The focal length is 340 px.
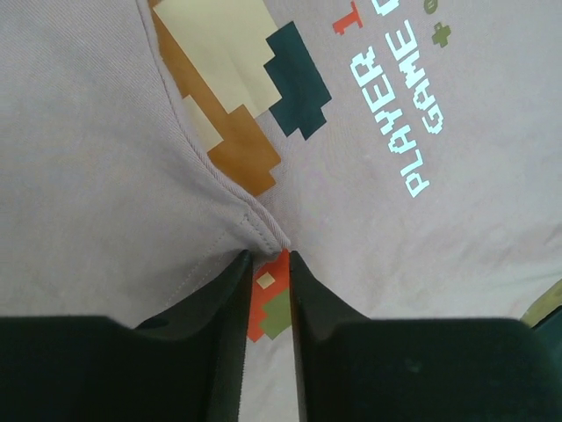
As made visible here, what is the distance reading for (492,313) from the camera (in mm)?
248

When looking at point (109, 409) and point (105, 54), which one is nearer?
point (109, 409)

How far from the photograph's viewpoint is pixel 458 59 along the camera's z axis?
0.163m

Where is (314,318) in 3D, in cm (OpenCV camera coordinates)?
(0.7, 2.3, 7.6)

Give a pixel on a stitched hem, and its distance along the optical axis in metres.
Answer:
[223, 190], 0.132 metres

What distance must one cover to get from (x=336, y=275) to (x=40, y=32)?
0.150m

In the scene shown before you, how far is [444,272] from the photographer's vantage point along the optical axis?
0.211 m

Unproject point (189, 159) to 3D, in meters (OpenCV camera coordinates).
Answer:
(-0.034, -0.020, 0.124)

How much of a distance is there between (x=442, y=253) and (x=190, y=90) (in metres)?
0.166

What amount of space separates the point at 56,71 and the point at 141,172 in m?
0.038

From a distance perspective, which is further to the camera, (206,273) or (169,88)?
(206,273)

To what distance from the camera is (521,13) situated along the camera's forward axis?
169 millimetres

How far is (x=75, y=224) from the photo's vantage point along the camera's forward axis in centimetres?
12.0

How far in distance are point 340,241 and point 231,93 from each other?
0.283ft

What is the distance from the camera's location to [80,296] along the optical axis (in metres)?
0.130

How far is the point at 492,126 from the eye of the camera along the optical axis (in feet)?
0.612

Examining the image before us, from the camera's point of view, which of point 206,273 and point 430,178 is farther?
point 430,178

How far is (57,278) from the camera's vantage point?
0.124m
